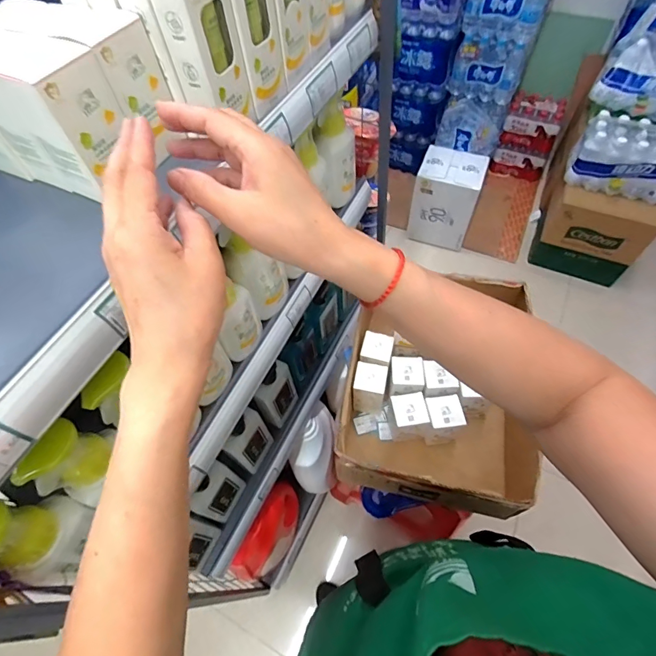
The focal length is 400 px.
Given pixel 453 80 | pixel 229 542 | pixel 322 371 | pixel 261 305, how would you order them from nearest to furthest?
pixel 261 305 < pixel 229 542 < pixel 322 371 < pixel 453 80

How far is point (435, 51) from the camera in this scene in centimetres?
166.2

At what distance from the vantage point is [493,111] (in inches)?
70.70

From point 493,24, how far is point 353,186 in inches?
54.86

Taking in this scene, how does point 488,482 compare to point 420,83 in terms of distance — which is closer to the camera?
point 488,482

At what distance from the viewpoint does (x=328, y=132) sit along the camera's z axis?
23.29 inches

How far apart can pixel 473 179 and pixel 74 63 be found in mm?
1605

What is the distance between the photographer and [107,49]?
28.2 cm

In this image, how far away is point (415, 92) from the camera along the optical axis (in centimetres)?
184.3

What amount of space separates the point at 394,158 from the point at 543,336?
6.851 feet

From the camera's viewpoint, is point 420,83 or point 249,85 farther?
point 420,83

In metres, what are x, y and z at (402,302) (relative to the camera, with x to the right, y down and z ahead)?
(0.048, -0.017, 0.263)

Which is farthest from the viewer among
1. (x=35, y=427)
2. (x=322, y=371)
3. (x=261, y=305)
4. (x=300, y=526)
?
(x=300, y=526)

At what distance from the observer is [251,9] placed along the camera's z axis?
0.321 meters

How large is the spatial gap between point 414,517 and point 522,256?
1336mm

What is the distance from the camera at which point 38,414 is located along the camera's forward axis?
0.922 ft

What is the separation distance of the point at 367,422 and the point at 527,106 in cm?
195.5

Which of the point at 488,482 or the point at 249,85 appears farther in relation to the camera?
the point at 488,482

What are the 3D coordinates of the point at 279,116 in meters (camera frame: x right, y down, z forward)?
(-0.049, -0.214, 0.399)

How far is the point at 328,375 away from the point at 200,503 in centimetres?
39.5

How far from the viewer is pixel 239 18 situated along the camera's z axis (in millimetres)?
314

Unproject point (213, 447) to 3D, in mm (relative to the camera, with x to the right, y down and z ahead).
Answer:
(-151, 158, 539)

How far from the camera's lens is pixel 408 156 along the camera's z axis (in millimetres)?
2138
